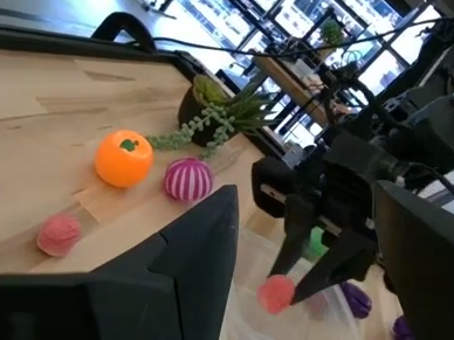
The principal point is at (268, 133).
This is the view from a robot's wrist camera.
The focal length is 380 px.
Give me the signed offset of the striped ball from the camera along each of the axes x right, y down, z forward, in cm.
(-8.6, 4.8, 41.0)

